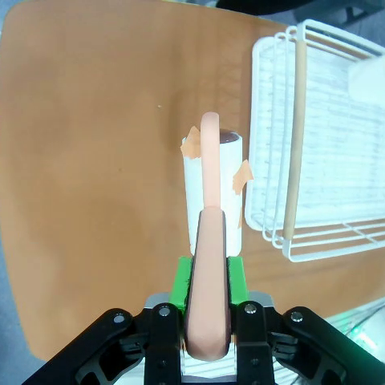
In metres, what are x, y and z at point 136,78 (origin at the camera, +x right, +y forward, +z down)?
(-0.081, 0.384, -0.161)

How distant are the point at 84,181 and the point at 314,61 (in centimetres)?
42.9

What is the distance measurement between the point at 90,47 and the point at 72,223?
25.2cm

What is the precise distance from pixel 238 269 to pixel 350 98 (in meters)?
0.505

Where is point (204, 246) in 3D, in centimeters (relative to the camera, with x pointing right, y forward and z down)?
(0.6, 14.1, 2.6)

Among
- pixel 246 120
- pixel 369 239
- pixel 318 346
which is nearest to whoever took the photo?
pixel 318 346

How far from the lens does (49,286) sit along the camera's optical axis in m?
0.406

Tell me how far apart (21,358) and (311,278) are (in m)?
1.638

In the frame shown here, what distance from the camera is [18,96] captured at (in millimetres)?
342

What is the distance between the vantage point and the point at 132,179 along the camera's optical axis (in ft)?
1.352

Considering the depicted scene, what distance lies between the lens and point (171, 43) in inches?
15.18

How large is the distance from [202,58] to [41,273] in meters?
0.408

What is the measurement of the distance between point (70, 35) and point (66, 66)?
47mm

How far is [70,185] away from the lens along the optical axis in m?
0.389

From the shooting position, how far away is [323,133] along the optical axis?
1.587 ft

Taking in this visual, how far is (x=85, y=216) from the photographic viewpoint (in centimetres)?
40.3

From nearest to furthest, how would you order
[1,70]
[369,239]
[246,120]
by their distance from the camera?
[1,70] < [246,120] < [369,239]

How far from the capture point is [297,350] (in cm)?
9.2

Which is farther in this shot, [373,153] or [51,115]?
[373,153]

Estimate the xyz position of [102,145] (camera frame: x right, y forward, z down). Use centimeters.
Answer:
(-12.6, 39.1, -6.6)

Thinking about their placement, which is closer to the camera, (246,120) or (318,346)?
(318,346)

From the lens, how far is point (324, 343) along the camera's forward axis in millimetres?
82

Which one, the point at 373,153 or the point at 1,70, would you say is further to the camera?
the point at 373,153
